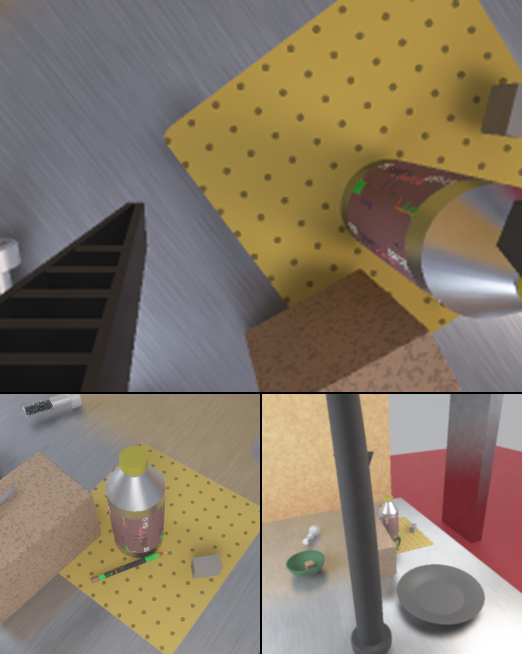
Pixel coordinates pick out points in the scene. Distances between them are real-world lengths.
As the crow flies, the spot at pixel (288, 133) to the spot at pixel (277, 347) is six inches.
The depth at the block at (512, 110) is thirteen inches.
A straight line from the bottle at (441, 233) to the block at (512, 110) would be six inches long.
